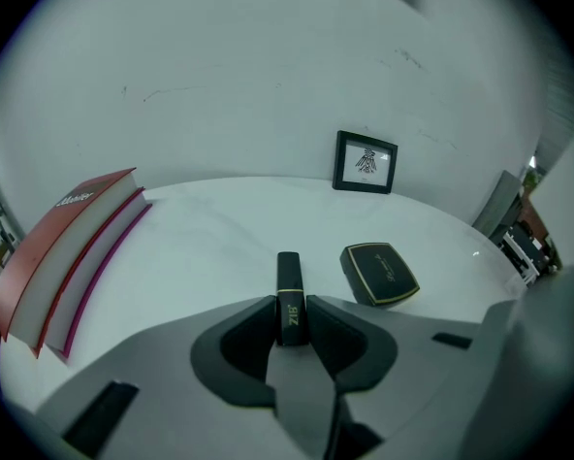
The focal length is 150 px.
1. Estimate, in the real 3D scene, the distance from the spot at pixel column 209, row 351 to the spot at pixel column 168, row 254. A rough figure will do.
135 mm
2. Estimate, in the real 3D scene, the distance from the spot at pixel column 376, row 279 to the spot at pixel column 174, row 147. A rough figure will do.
391 mm
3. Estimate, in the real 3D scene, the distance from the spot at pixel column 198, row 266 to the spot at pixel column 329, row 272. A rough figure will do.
131 mm
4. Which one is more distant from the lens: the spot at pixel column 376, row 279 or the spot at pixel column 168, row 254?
The spot at pixel column 168, row 254
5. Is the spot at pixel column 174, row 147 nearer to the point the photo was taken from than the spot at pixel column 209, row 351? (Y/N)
N
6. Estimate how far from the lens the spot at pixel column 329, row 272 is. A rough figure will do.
141 mm
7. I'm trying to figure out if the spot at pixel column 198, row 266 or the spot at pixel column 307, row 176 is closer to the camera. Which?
The spot at pixel column 198, row 266
